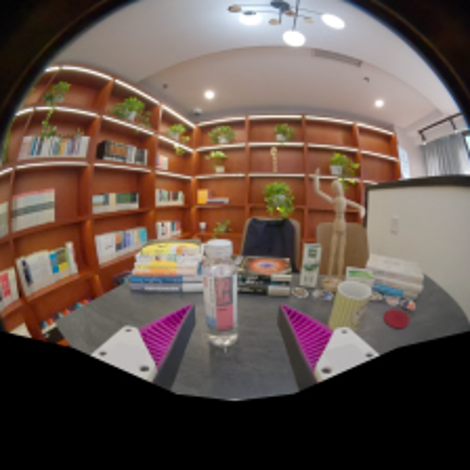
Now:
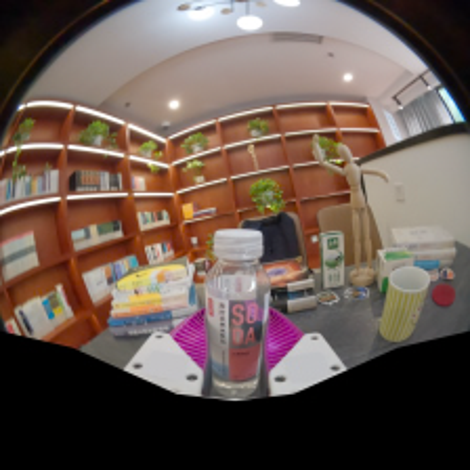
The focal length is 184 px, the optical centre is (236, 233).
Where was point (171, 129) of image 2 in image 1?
[201, 116]
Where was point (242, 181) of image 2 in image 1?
[259, 180]
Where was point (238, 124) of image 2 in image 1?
[266, 125]
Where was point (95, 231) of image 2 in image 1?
[113, 199]
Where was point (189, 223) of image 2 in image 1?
[201, 208]
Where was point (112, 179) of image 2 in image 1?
[138, 154]
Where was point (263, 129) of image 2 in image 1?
[288, 135]
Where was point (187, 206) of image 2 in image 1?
[203, 192]
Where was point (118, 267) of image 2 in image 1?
[128, 236]
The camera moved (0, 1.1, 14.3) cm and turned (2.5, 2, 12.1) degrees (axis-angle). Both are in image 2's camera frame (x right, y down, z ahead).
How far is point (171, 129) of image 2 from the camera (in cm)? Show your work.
Same point in image 1: (201, 116)
Lens distortion: too large to triangulate
Estimated depth ≈ 231.1 cm
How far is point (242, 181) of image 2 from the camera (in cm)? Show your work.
Same point in image 1: (259, 180)
Lens distortion: small
With the camera's turn undone = (259, 180) rotated by (-2.5, -2, -12.1) degrees = (242, 186)
Shift in y = 186 - 181 = 5 px, too small to triangulate
Estimated depth ≈ 234.8 cm
